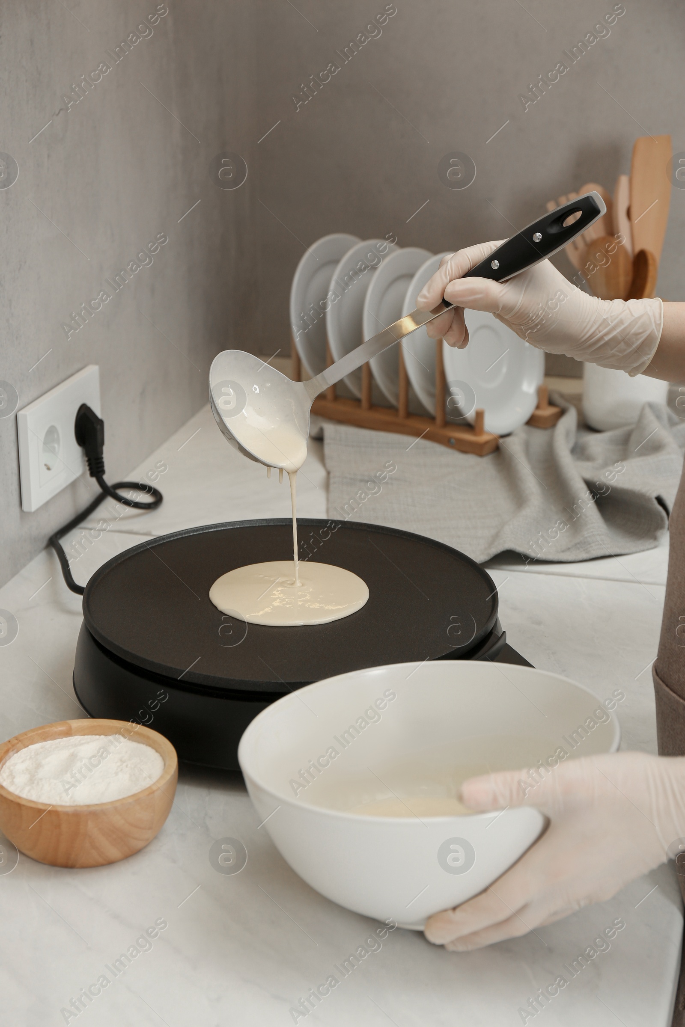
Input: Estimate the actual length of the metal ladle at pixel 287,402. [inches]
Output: 12.7
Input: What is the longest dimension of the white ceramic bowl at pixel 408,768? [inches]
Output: 8.7
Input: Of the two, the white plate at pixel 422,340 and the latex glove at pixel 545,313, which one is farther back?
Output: white plate
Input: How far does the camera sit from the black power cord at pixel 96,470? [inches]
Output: 51.3
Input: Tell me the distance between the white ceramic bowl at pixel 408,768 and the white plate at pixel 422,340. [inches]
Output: 28.6
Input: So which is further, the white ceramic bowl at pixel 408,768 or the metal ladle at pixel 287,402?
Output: metal ladle
